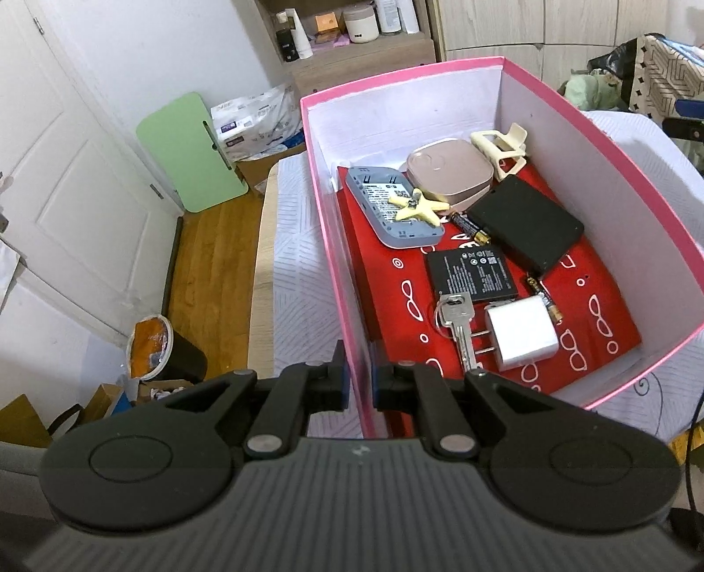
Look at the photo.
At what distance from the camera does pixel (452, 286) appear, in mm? 241 mm
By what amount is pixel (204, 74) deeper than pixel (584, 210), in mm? 898 mm
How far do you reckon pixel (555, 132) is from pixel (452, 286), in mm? 170 mm
